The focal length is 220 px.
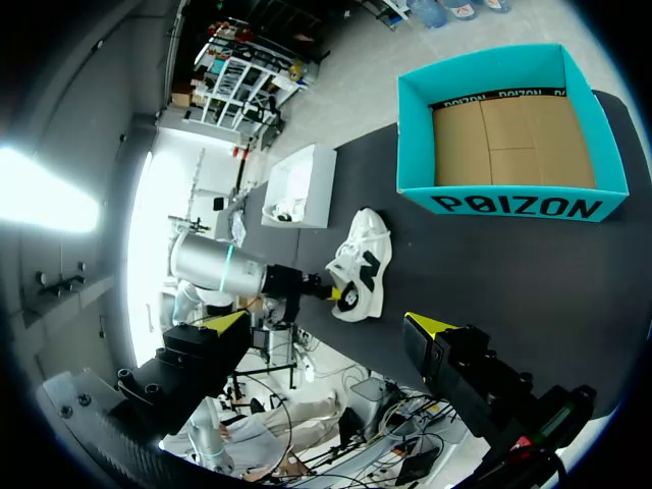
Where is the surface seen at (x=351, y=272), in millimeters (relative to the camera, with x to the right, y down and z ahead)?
(55, 73, 486)

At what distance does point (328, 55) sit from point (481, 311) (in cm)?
397.3

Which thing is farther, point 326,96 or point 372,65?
point 326,96

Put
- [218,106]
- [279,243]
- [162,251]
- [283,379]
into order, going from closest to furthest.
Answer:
[279,243], [283,379], [162,251], [218,106]

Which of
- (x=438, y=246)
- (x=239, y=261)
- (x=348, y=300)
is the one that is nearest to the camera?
(x=239, y=261)

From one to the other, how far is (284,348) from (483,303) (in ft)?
7.193

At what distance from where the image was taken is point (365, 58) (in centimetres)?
190.9

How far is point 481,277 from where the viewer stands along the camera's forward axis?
339mm

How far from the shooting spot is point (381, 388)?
1.067 meters

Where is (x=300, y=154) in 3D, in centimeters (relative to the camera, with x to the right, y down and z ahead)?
(-11.1, -34.2, 80.9)

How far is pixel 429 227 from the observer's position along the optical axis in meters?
0.448

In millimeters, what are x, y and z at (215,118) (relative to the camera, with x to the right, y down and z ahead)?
(-2773, -2998, 4182)

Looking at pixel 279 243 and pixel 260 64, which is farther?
pixel 260 64

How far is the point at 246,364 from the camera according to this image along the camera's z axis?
10.317 feet

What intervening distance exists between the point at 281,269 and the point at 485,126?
1.816ft

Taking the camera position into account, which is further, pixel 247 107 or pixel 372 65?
pixel 247 107

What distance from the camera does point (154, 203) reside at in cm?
356.5

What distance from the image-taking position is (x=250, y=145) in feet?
15.979

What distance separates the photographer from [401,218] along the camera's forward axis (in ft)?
1.672

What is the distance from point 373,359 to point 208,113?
5.848m

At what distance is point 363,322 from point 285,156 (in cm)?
306.9

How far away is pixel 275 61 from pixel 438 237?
3604 mm

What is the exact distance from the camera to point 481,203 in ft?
0.939
